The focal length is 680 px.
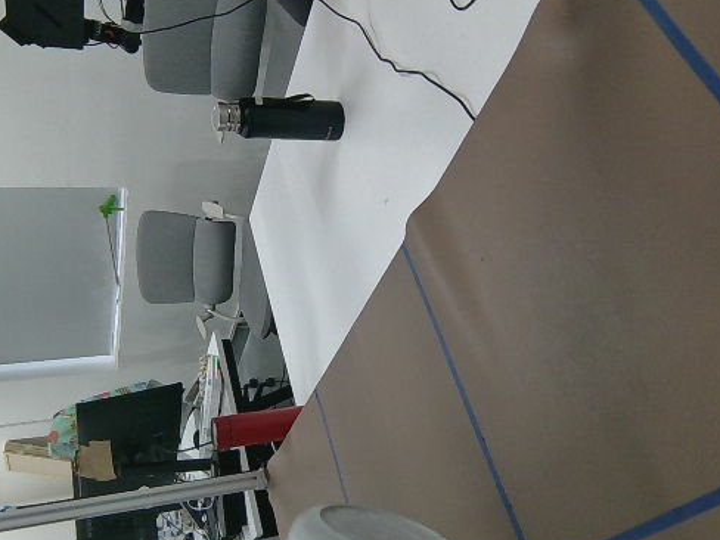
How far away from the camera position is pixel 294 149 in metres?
1.475

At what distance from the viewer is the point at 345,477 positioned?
3.432ft

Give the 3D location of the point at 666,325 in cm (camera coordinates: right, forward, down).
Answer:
(21.8, 49.7, 4.0)

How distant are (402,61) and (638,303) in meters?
0.637

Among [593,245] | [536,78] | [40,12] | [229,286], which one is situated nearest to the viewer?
[593,245]

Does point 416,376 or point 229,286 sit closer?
point 416,376

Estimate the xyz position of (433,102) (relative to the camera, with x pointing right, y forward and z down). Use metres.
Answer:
(0.101, 0.961, -0.232)

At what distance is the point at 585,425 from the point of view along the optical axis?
1.884 feet

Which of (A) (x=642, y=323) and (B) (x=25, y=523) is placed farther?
(B) (x=25, y=523)

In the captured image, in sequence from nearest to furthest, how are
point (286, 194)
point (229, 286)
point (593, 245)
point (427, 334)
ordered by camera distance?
point (593, 245) → point (427, 334) → point (286, 194) → point (229, 286)

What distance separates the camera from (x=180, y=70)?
255.7 centimetres

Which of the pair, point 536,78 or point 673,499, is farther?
point 536,78

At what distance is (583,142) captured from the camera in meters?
0.562

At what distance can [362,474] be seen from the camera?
98.8 cm

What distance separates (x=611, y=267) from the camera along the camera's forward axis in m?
0.540

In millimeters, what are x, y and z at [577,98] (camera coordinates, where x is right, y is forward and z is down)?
(175, 564, -138)

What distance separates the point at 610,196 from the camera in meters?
0.538

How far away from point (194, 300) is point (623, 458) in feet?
9.133

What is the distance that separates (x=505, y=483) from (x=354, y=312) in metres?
0.584

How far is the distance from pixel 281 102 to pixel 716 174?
0.850 meters

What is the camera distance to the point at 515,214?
64.3cm

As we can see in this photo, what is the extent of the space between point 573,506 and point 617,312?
18.1cm

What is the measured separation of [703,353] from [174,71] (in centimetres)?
241.2
